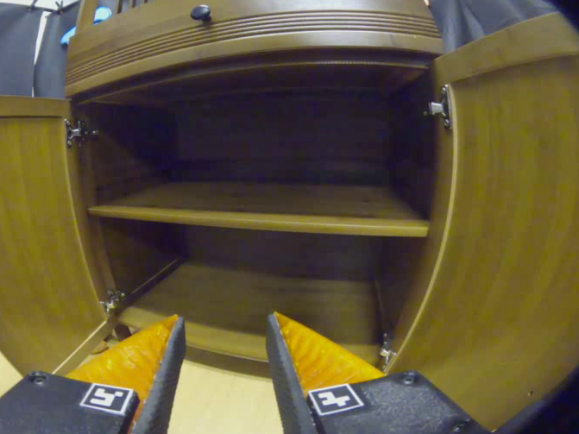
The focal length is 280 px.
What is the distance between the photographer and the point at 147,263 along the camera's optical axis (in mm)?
560

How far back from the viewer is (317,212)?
0.36m

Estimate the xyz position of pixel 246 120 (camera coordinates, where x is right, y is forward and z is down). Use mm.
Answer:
(-81, 528, -224)

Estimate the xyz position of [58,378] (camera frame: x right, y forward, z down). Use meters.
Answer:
(-0.071, 0.052, 0.064)

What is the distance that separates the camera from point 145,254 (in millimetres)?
548

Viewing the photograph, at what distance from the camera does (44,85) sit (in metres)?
0.60

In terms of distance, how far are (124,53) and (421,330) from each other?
57.0cm

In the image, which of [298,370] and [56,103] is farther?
[56,103]

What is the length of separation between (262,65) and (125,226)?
0.42m

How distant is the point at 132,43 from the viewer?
10.18 inches

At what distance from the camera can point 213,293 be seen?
0.61 m

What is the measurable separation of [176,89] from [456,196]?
15.98 inches

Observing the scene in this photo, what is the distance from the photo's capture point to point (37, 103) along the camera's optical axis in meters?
0.23

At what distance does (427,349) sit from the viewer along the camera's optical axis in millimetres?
277

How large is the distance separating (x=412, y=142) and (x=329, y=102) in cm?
20.4

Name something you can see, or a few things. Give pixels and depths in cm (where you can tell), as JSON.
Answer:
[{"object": "pale wooden tabletop", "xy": [224, 428]}, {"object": "small dark knob", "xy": [200, 13], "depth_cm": 22.6}]

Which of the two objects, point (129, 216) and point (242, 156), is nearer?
point (129, 216)

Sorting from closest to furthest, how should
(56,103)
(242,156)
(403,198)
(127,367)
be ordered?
(127,367)
(56,103)
(403,198)
(242,156)
